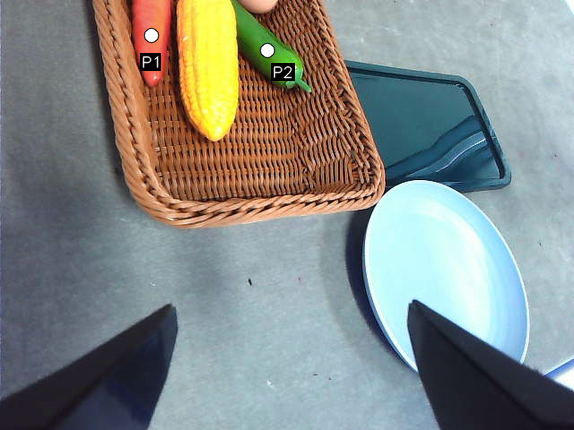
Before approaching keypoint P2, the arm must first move 2.5 centimeters left and 8.1 centimeters up.
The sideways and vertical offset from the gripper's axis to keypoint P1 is 10.9 centimeters left and 9.0 centimeters up.
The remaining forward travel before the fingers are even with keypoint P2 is 28.0 centimeters.
